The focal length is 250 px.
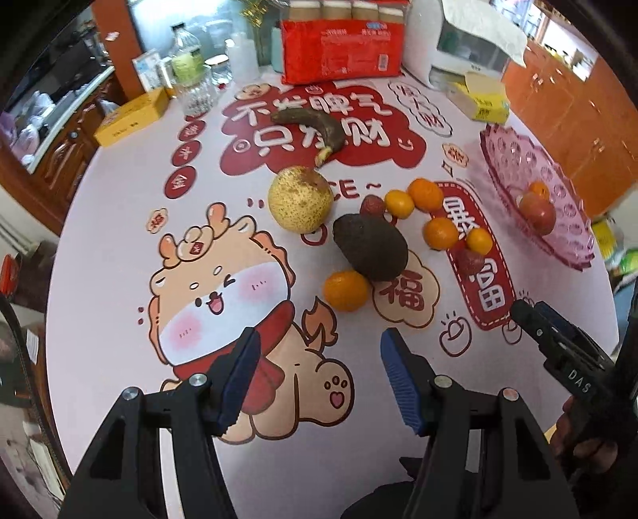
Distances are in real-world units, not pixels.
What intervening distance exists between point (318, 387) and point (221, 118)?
446mm

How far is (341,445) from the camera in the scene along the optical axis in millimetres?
189

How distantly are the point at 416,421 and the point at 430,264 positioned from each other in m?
0.225

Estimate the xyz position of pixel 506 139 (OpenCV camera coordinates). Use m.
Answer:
(0.333, -0.232, 0.288)

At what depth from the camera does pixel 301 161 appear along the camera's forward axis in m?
0.310

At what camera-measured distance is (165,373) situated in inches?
8.21

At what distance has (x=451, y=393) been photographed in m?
0.065

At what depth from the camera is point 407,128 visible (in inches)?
13.75

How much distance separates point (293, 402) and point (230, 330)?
0.305 feet

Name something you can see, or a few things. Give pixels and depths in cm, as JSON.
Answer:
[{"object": "printed tablecloth", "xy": [120, 240], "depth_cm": 26.7}, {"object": "avocado", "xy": [370, 246], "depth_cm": 21.0}]

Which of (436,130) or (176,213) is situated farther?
(436,130)

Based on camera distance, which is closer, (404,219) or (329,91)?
(404,219)

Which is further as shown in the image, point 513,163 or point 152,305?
point 513,163

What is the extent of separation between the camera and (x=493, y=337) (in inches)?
8.87

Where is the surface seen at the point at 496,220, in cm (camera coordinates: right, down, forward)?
(26.2, -7.3, 28.4)

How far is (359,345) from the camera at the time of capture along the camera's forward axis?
22.6 cm

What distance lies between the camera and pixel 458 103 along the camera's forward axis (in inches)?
15.36

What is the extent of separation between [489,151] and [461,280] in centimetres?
22.6
